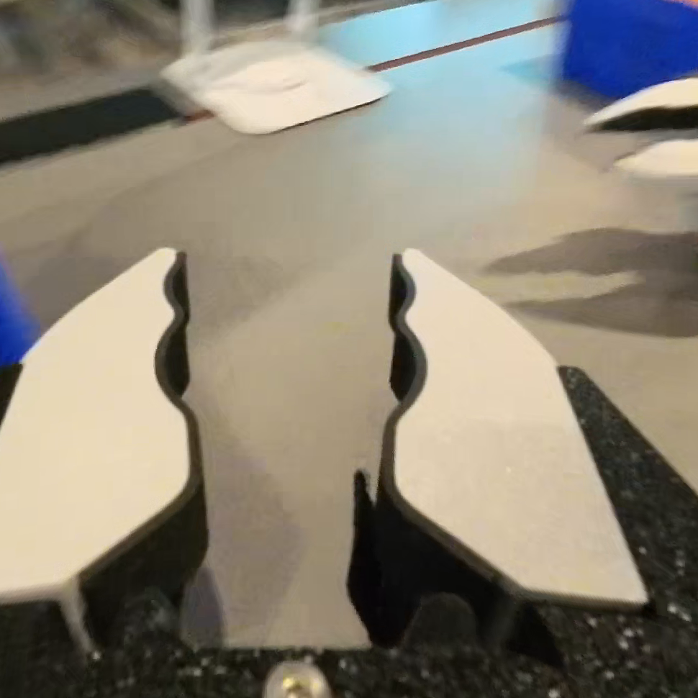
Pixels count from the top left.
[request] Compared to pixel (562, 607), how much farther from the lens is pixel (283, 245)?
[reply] Approximately 335mm.
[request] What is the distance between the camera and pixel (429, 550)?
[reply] Approximately 73mm.
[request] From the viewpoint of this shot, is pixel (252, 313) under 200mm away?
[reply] No.
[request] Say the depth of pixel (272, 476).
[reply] Approximately 277mm.
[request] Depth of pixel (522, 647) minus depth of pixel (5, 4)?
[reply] Approximately -2918mm.
